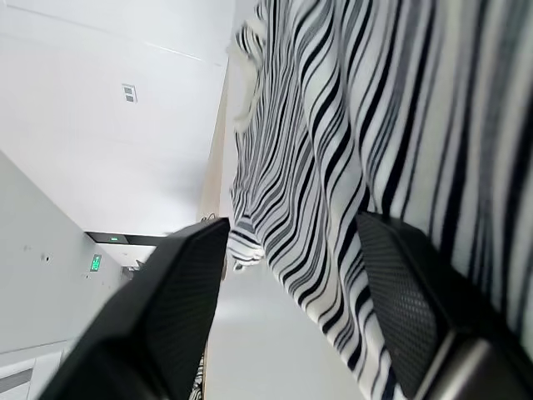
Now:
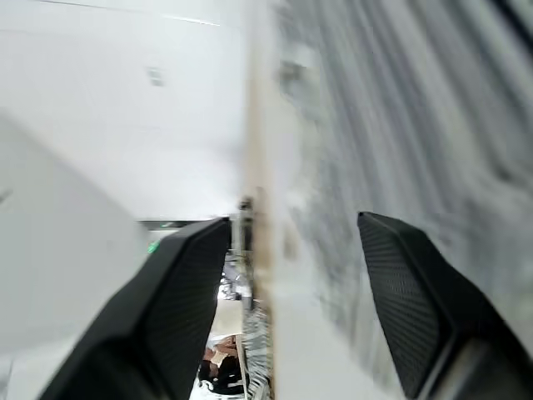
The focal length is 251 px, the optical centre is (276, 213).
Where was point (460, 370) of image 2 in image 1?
on the gripper
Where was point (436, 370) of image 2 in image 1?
on the gripper
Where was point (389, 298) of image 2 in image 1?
on the gripper
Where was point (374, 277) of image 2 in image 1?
on the gripper
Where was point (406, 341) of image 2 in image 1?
on the gripper
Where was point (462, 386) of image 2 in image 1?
on the gripper
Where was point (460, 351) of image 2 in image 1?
on the gripper
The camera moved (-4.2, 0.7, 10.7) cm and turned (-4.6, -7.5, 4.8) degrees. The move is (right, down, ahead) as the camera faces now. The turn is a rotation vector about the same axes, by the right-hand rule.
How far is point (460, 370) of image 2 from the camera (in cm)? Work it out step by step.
In image 1: it moves with the camera, so can't triangulate
Estimated depth ≈ 5.2 cm
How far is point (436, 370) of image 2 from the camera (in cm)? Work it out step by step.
In image 1: it moves with the camera, so can't triangulate
Estimated depth ≈ 5.6 cm
